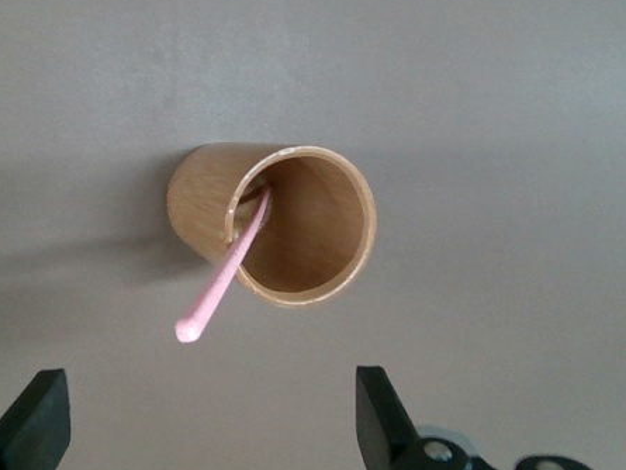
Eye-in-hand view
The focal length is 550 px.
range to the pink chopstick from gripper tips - 19 mm.
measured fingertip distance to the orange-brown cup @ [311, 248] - 162 mm.
